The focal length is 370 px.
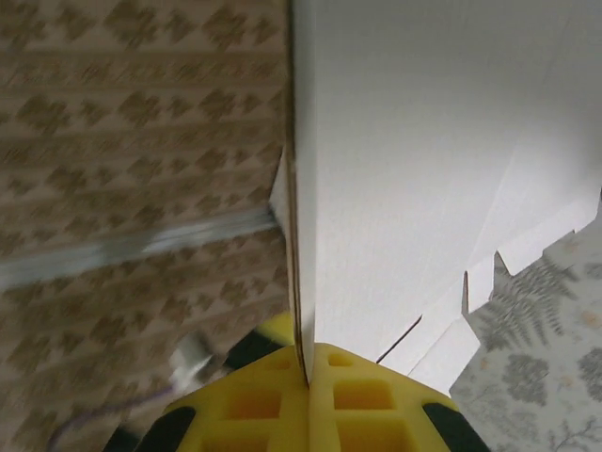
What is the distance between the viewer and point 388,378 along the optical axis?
72 millimetres

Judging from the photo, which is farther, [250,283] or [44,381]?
[250,283]

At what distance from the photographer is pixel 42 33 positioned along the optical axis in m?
0.472

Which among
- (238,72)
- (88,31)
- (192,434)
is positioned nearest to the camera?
(192,434)

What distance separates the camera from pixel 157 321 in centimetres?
78.4

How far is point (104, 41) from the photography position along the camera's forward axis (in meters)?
0.510

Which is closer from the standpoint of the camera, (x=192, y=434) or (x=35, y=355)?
(x=192, y=434)

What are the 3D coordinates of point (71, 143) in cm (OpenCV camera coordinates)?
(-38.8, -13.7, 60.9)

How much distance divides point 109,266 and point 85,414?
0.306 m

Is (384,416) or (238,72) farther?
(238,72)

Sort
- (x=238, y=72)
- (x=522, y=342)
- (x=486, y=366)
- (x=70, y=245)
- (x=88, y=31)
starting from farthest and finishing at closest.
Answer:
1. (x=70, y=245)
2. (x=238, y=72)
3. (x=88, y=31)
4. (x=486, y=366)
5. (x=522, y=342)

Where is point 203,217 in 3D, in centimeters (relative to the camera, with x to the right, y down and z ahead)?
(-25.1, -1.9, 92.1)

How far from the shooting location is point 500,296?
0.424 m

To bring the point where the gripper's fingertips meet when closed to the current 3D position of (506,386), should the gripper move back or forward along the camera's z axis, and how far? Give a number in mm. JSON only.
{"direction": "forward", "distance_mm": 350}

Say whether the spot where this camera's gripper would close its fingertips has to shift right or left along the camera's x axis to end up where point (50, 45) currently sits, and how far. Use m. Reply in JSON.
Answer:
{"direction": "left", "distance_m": 0.340}

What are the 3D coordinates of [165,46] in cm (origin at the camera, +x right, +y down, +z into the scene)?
(-21.0, -27.0, 55.1)

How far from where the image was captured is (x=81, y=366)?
696 millimetres

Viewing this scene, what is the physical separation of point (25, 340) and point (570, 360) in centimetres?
87.4

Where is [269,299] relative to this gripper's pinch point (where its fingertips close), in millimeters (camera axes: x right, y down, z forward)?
(-84, 142, 790)

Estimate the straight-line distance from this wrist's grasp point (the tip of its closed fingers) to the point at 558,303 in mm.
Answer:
379

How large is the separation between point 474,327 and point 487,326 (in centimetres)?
2.0

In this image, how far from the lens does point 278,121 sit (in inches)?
30.37

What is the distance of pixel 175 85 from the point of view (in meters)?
0.608

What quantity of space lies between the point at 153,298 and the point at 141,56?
0.500 metres

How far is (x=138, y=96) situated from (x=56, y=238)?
37.5 cm

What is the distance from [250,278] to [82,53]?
1.878 feet

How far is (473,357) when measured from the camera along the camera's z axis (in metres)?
0.476
